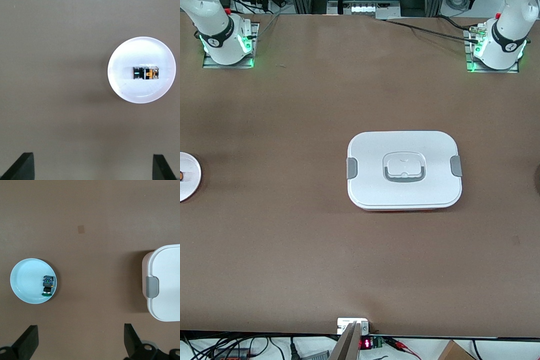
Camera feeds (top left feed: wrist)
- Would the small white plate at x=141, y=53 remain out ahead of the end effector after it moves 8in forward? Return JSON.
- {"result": true}
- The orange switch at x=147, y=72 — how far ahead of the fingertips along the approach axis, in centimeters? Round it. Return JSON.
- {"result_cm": 38}
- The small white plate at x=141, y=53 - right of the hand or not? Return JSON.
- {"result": true}
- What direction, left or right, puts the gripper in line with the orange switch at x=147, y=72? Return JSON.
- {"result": "right"}
